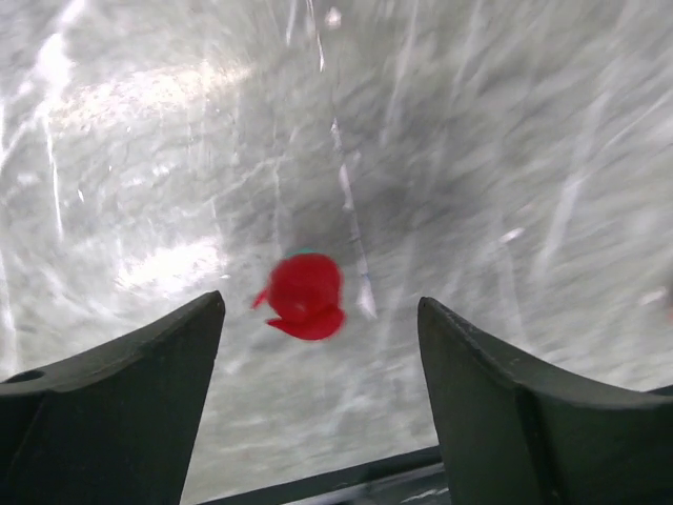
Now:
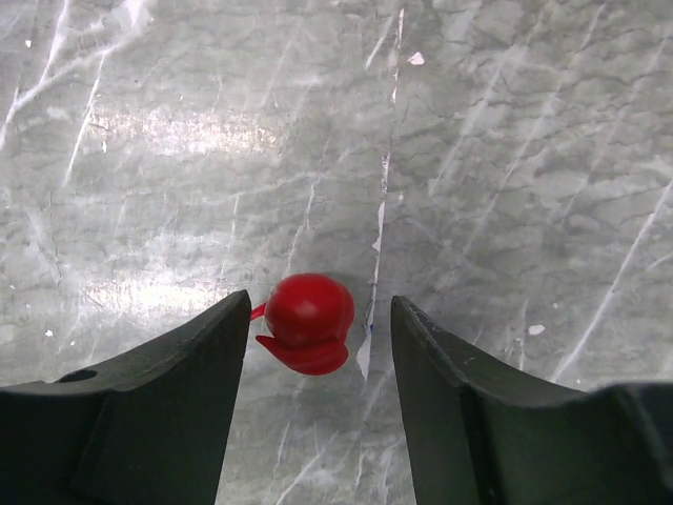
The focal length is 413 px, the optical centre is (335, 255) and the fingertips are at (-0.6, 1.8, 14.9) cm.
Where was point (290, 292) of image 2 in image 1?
[281, 281]
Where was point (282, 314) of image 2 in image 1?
[280, 301]
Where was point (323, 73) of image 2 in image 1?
[249, 62]
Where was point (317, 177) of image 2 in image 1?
[275, 162]
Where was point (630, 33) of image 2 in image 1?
out of view
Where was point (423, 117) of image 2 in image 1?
[356, 73]
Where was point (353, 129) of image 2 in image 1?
[295, 107]
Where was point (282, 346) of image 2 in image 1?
[290, 324]
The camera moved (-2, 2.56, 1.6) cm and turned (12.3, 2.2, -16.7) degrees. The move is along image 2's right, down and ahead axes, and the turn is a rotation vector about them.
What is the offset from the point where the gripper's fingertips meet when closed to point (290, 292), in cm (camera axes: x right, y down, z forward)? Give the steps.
Same point in image 1: (281, 281)
Lens distortion: small
Without the rotation = (281, 281) rotated by (-12.3, -2.2, 16.7) degrees = (244, 352)
Disparity in y = 352 - 292 = 60 px
Pixels from centre = 352 - 255 = 97 px
Depth = (focal length * move down - pixels from centre * move ahead) / disparity = (413 * 2.56 - 97 * 1.6) / 60 = (1057.28 - 155.2) / 60 = 902.08 / 60 = 15.0 cm
Right of the camera = (x - centre x) * depth / focal length = (290 - 335) * 15.0 / 413 = -1.6 cm
Down from the camera = (y - centre y) * depth / focal length = (292 - 255) * 15.0 / 413 = 1.3 cm
Offset = (right, down, depth) - fingertips = (-1.6, 1.3, 15.0) - (-0.6, 1.8, 14.9) = (-1.0, -0.5, 0.1) cm
Is that point where the fingertips would close? yes
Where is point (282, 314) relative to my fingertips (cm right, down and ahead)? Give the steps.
Same point in image 1: (280, 301)
Lens distortion: small
Without the rotation = (280, 301) rotated by (-12.3, -2.2, 16.7) degrees = (236, 372)
Disparity in y = 372 - 314 = 58 px
Pixels from centre = 372 - 255 = 117 px
Depth = (focal length * move down - pixels from centre * move ahead) / disparity = (413 * 2.56 - 117 * 1.6) / 58 = (1057.28 - 187.2) / 58 = 870.08 / 58 = 15.0 cm
Right of the camera = (x - centre x) * depth / focal length = (282 - 335) * 15.0 / 413 = -1.9 cm
Down from the camera = (y - centre y) * depth / focal length = (314 - 255) * 15.0 / 413 = 2.1 cm
Offset = (right, down, depth) - fingertips = (-1.9, 2.1, 15.0) - (-0.6, 1.8, 14.9) = (-1.3, 0.3, 0.1) cm
Is that point where the fingertips would close? yes
